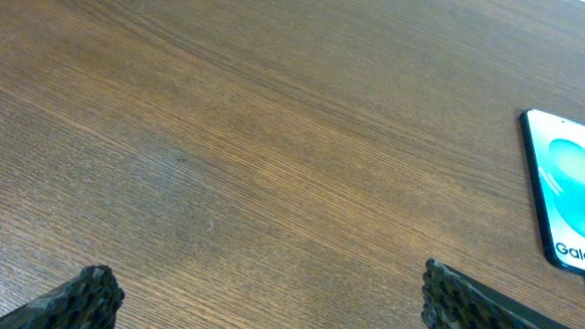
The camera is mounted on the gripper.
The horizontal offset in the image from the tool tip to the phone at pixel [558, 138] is 10.2 inches right.
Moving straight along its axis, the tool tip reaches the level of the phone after 8.1 inches.
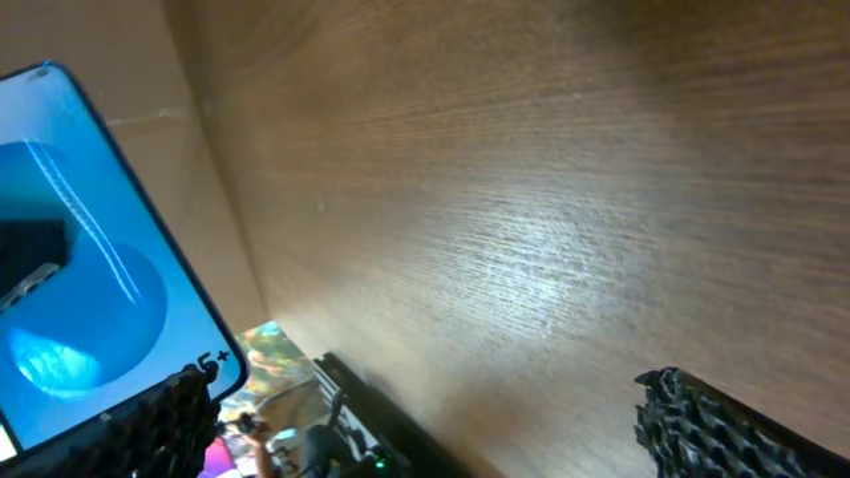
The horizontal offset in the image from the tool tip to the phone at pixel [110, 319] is 4.8 inches left.
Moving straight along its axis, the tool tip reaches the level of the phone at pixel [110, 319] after 2.6 inches.
